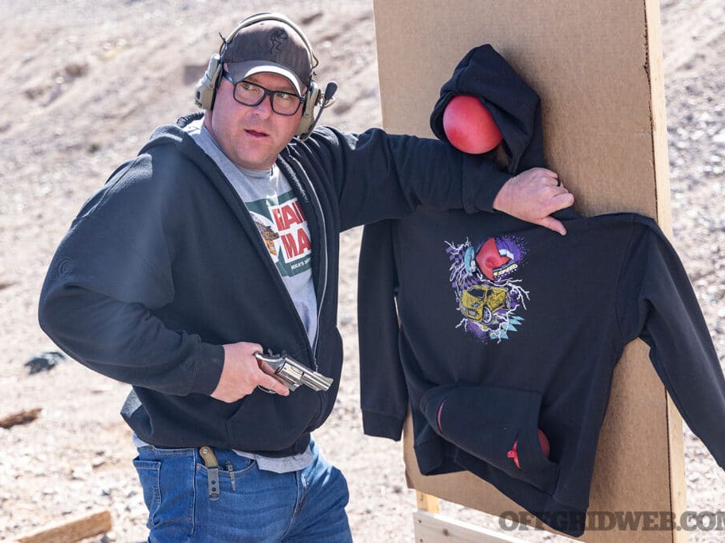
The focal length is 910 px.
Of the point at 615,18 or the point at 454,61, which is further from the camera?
the point at 454,61

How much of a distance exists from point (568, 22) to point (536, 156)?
364 mm

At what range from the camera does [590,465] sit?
2525 millimetres

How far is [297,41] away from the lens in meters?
2.41

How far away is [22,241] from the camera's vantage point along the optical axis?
9306mm

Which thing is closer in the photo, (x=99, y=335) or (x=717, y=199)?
(x=99, y=335)

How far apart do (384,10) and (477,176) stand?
0.72m

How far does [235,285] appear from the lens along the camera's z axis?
2.34 metres

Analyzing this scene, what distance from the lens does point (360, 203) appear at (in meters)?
2.71

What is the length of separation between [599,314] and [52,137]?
10567mm

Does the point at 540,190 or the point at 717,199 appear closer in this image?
the point at 540,190

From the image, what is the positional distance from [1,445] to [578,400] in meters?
3.75

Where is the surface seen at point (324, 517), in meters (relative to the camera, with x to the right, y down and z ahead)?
(-0.11, 0.70, 2.61)

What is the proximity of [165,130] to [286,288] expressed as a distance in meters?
0.52

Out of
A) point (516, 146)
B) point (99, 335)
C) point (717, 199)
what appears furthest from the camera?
point (717, 199)

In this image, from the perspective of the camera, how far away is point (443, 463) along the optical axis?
2925 mm

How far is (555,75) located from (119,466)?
11.4ft

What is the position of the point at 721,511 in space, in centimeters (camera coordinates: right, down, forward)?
(142, 95, 365)

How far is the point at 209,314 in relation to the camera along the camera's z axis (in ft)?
7.64

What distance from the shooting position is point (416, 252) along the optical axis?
2.90 meters

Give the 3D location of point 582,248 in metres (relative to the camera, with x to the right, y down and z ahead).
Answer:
(0.59, -0.06, 2.46)

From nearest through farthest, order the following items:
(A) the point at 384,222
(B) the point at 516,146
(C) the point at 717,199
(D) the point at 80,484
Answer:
(B) the point at 516,146
(A) the point at 384,222
(D) the point at 80,484
(C) the point at 717,199

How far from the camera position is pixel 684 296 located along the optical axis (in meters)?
2.35
